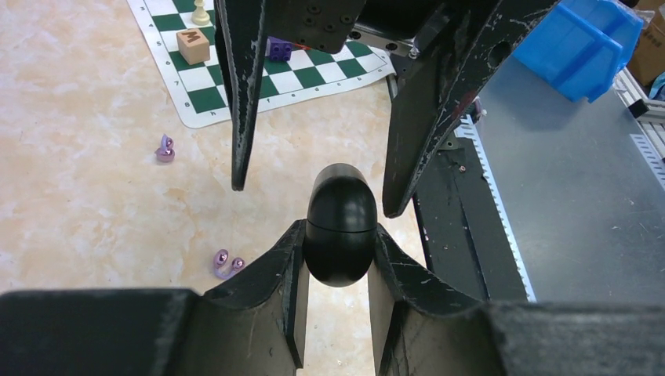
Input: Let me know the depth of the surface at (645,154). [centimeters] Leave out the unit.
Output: 60.4
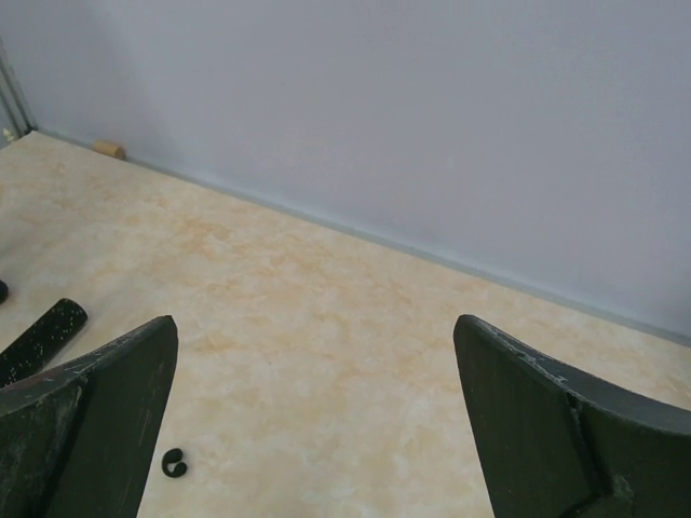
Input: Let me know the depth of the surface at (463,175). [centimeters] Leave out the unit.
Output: 60.1
